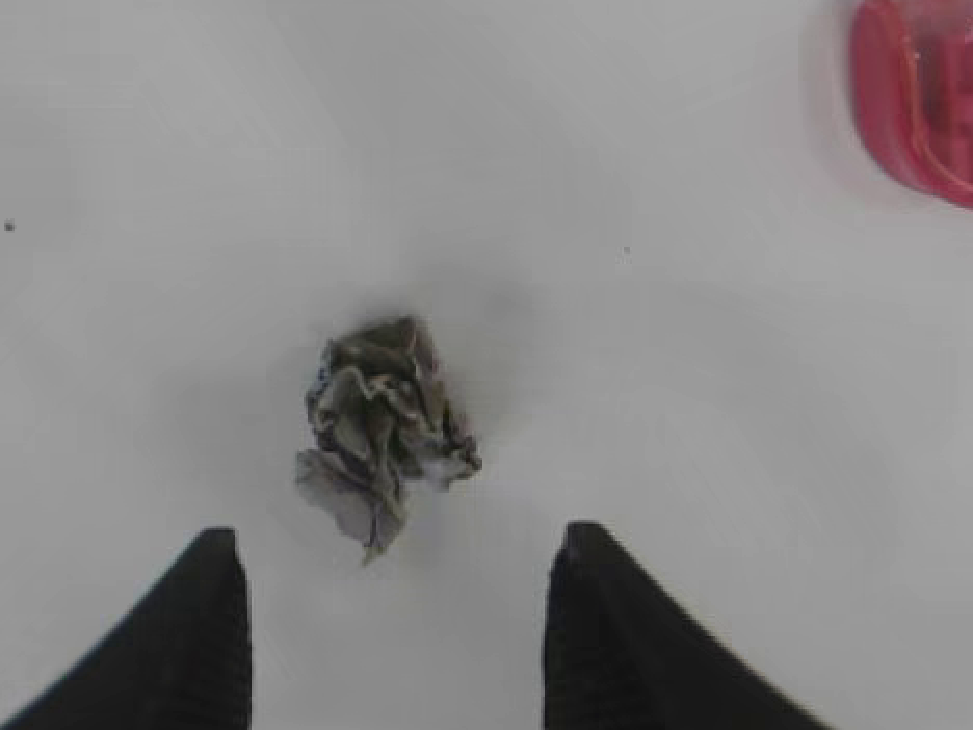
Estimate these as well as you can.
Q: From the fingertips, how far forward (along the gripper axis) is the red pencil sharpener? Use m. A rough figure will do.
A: 0.07 m
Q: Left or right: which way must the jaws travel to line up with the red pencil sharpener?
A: right
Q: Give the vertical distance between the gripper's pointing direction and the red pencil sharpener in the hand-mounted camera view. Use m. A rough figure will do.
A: 0.05 m up
